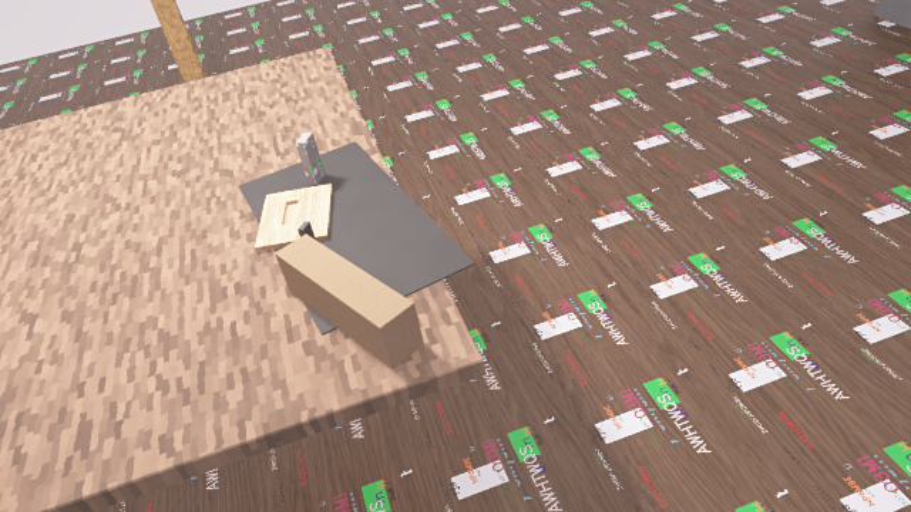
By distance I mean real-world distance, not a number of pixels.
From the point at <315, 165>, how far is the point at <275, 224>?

13.7 cm

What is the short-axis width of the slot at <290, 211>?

2.2 cm

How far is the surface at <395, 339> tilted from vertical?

0 deg

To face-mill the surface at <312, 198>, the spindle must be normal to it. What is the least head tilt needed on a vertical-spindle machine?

0 deg

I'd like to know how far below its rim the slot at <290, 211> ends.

0.7 cm

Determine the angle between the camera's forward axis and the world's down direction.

51 deg

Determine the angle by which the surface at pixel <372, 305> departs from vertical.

90 deg

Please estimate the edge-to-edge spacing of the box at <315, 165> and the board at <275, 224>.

1.7 cm

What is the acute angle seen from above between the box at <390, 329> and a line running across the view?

46 deg

